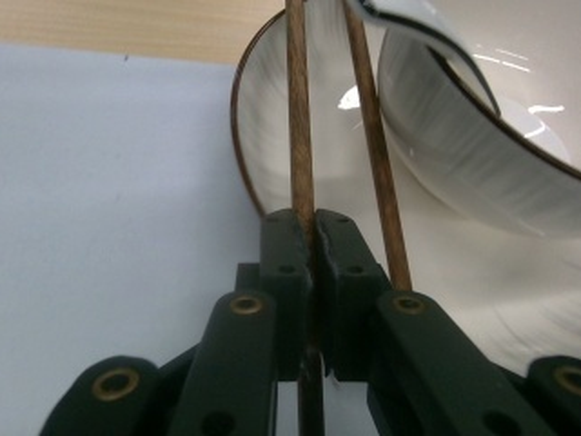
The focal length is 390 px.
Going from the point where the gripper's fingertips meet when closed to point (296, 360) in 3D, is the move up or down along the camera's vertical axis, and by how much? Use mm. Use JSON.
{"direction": "down", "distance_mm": 21}

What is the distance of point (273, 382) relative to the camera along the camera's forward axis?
54 millimetres

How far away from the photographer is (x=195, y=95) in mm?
170

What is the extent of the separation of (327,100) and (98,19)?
0.451 ft

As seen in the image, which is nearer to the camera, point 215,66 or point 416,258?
point 416,258

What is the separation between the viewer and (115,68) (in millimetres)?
167

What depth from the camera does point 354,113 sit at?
6.92 inches

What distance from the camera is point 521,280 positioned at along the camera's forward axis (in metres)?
0.160

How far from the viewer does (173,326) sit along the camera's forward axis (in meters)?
0.127

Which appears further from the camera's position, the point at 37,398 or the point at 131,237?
the point at 131,237

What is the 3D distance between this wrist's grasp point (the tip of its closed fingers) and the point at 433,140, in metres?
0.049

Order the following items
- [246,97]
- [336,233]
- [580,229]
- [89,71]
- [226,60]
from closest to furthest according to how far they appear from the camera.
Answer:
1. [336,233]
2. [580,229]
3. [246,97]
4. [89,71]
5. [226,60]

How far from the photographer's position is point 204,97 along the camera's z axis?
171 mm

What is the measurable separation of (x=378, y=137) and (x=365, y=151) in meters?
0.034

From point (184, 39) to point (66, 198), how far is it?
0.401ft

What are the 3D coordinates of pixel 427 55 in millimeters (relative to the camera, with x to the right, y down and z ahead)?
(37, -44, 108)

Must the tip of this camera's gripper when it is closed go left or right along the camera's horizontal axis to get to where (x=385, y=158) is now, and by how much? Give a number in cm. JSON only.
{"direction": "right", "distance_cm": 2.8}

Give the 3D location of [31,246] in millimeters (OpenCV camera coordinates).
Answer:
(-87, 9, 126)

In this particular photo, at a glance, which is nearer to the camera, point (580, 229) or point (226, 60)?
point (580, 229)

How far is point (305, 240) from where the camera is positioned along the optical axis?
0.092m

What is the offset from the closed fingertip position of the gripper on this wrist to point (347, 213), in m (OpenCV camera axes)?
(0.019, -0.008, 0.041)

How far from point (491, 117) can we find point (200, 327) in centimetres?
10.5

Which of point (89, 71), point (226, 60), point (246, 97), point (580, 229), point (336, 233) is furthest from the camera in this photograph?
point (226, 60)

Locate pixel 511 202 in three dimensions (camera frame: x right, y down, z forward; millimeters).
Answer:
(63, -4, 117)

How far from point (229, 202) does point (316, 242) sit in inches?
2.54

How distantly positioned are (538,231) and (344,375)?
86 millimetres

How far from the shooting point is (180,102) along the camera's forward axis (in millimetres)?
167
